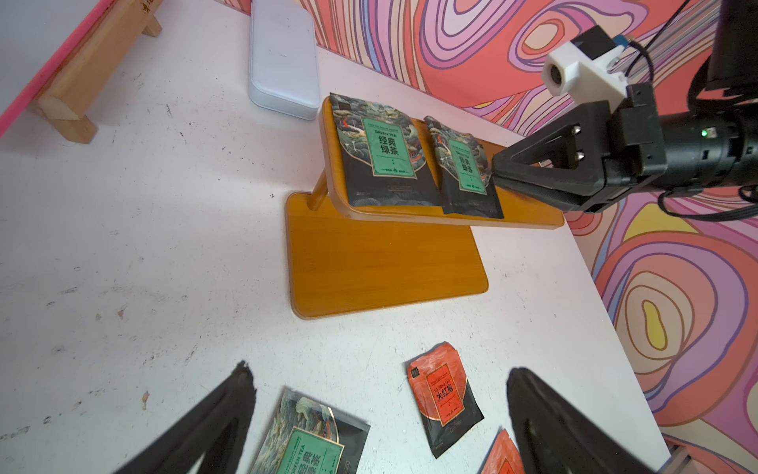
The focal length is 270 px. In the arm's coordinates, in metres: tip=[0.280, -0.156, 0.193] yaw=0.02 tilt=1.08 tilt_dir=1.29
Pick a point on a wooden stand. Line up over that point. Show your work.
Wooden stand: pixel (67, 87)
Spot straight below the gripper: (279, 394)
Error right in the image: about -0.194 m
Error up in the image: about 0.178 m
Image right, in the arm's axes = (cos(yaw), sin(yaw)) = (cos(0.02), sin(0.02)) = (1.000, 0.020)
Image up, in the arm's axes = (-sin(yaw), cos(yaw)) = (-0.020, 1.000)
Move = error right * image right + error up * image up = -0.194 * (1.000, 0.020) + 0.178 * (-0.020, 1.000) = (-0.198, 0.174) m
Goal = tip + move = (0.280, -0.156) + (-0.198, 0.174) = (0.082, 0.018) m
Distance to move = sqrt((-0.198)^2 + 0.174^2) = 0.264 m
Already lined up (within 0.02 m)? 0.264 >= 0.02, so no
